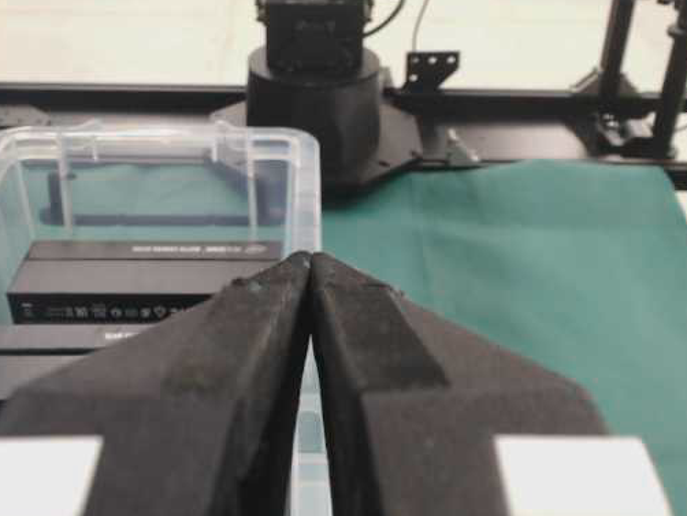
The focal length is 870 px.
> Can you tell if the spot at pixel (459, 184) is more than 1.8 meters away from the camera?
No.
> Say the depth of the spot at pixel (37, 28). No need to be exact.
275 centimeters.
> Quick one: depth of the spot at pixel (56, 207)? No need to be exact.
50 centimeters.
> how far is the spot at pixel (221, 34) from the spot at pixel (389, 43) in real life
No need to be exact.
55 centimeters.
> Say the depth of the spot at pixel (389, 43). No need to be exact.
284 centimeters.
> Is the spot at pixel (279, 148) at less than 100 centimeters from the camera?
Yes.
